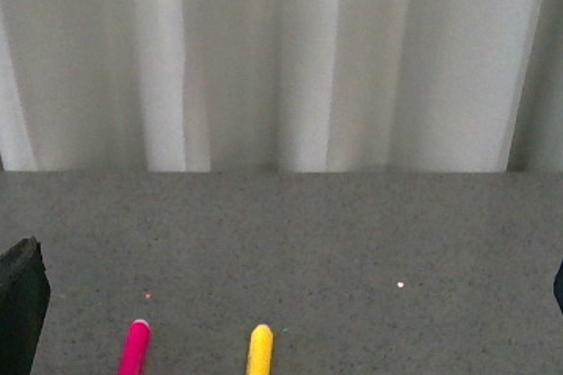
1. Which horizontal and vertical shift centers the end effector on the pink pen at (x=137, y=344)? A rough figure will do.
Left: 8 cm / down: 29 cm
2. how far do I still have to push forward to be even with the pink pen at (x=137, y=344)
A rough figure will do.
22 cm
